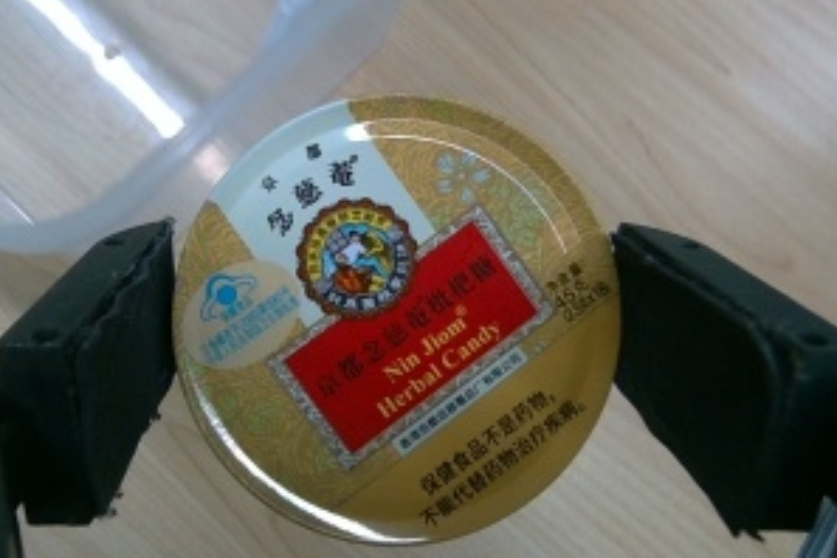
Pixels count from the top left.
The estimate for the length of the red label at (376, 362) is 32 mm.
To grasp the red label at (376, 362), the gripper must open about 13 mm.
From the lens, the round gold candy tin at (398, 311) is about 84 mm away.
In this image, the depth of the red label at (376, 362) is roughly 84 mm.
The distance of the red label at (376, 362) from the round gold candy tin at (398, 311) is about 8 mm.
